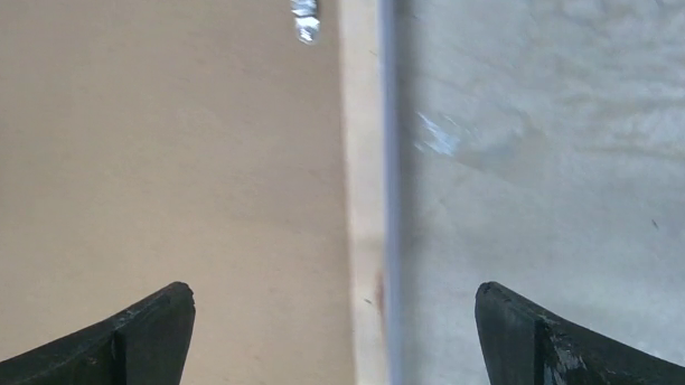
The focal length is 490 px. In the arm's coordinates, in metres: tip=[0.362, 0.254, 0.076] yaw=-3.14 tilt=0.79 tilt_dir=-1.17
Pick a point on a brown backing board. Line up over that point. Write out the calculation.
Brown backing board: at (108, 122)
Where the gripper would land: (388, 254)
Error right in the picture ~ -0.142 m
Error up in the picture ~ 0.058 m
Picture right, in the arm's axes = (cos(yaw), sin(yaw)) = (cos(-3.14), sin(-3.14)) = (-1.000, -0.002)
Picture up, in the arm's axes = (-sin(yaw), cos(yaw)) = (0.002, -1.000)
Move = error right * picture right + error up * picture up = -0.142 * (-1.000, -0.002) + 0.058 * (0.002, -1.000) = (0.142, -0.058) m
Target = tip + move = (0.362, 0.254) + (0.142, -0.058) = (0.504, 0.196) m
Distance to move = sqrt(0.142**2 + (-0.058)**2) = 0.153 m
Already lined up (within 0.02 m)? 0.153 >= 0.02, so no
